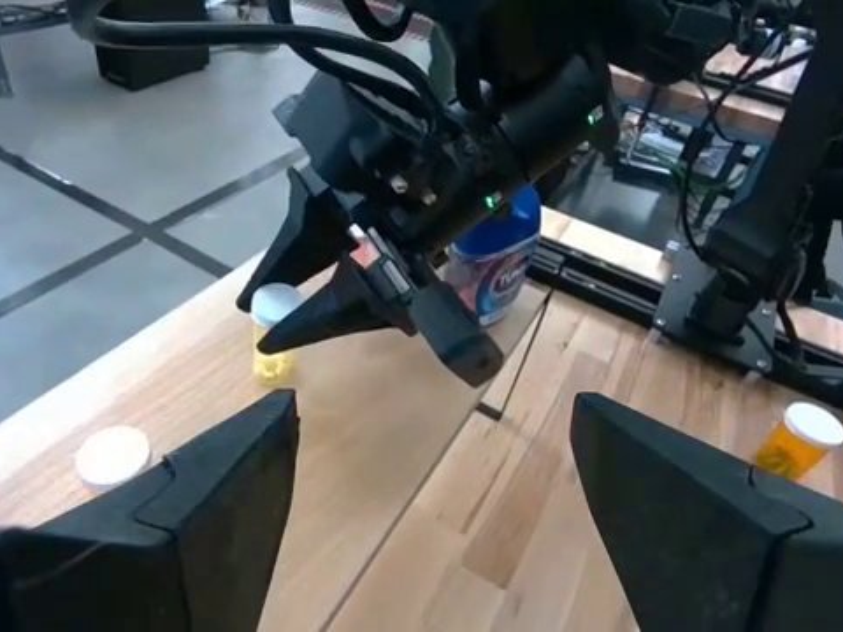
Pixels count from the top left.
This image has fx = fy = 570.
1. To stop the yellowish bottle at x=276, y=299 from being pushed sideways into the blue jar, which side of the yellowish bottle at x=276, y=299 should a stopper go on, left or right, as the camera sees it?
right
2. If an outpainting tool extended the scene outward past the yellowish bottle at x=276, y=299, away from the blue jar, which border would grow, right or left?
left
3. Looking through the wrist camera, on which side of the gripper would you not find the white cap at x=113, y=455: right or left?
right
4. Which statement about distance from the camera is false: the blue jar is nearer or the white cap at x=113, y=455 is nearer?
the blue jar is nearer
5. Is `depth(the blue jar) - depth(the white cap at x=113, y=455)` negative or positive?
positive
